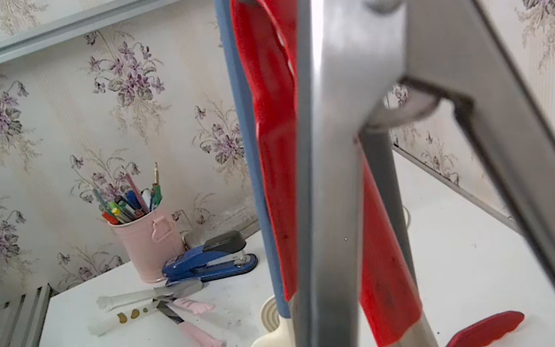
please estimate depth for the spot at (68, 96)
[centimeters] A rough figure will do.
Estimated at 83 centimeters.
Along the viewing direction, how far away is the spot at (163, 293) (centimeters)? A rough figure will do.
It's 75 centimeters away.
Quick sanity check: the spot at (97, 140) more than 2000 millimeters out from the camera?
No
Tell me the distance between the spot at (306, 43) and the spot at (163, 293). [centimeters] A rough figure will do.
My estimate is 73 centimeters.
